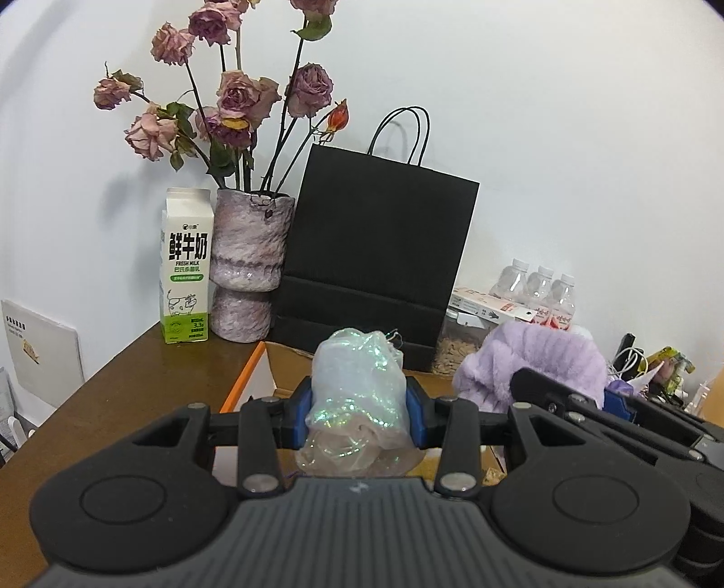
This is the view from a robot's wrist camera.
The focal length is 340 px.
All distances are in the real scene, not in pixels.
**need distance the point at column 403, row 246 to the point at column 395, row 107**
10.4 in

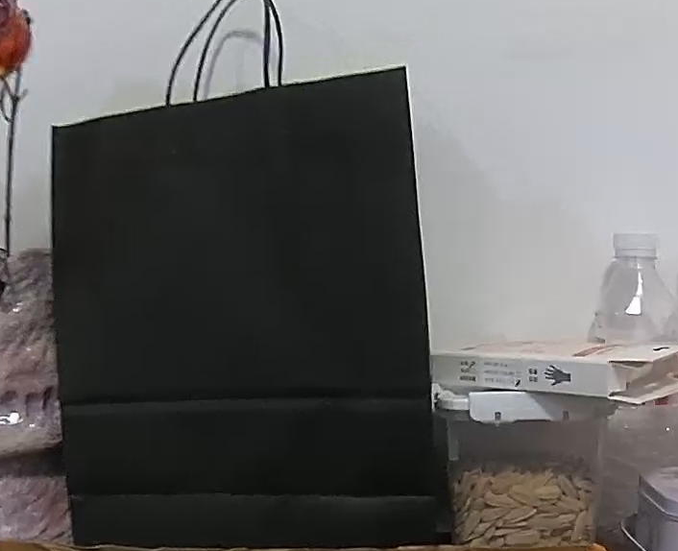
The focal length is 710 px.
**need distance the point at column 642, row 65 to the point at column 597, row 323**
8.4 in

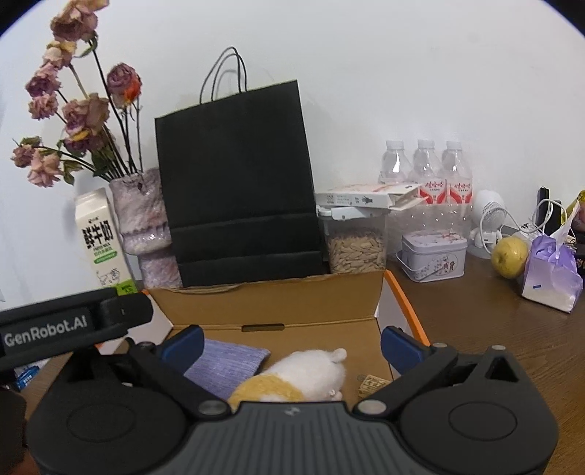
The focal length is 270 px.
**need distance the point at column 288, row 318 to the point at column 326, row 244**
6.0 in

